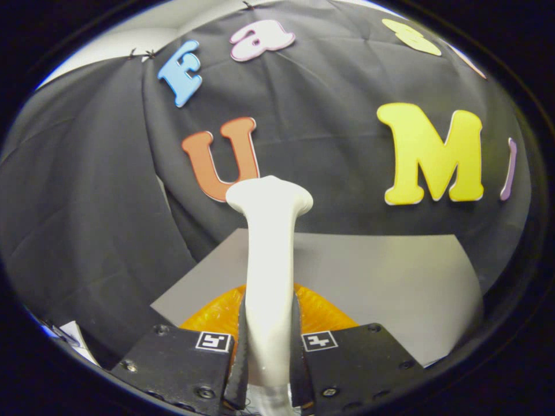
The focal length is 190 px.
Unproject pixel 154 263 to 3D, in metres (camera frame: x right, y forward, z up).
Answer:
(-0.467, 0.561, -0.242)

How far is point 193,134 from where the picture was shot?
20.98 inches

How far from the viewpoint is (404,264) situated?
229 mm

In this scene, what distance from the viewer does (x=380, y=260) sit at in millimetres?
255

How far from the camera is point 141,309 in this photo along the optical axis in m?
0.464

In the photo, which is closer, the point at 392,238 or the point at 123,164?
the point at 392,238

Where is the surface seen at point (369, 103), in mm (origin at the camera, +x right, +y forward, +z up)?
(239, 361, 311)

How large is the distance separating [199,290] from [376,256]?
0.292 m

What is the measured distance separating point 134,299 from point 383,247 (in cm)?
80.3

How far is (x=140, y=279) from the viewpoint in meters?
0.498

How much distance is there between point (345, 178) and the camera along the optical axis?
0.476 m

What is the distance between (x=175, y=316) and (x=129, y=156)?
607mm

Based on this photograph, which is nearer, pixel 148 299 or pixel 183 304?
pixel 183 304

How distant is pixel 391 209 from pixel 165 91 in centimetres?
90.5

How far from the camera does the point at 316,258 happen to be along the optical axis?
11.72 inches

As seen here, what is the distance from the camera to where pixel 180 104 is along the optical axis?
1.600 ft

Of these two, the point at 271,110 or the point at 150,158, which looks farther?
the point at 150,158
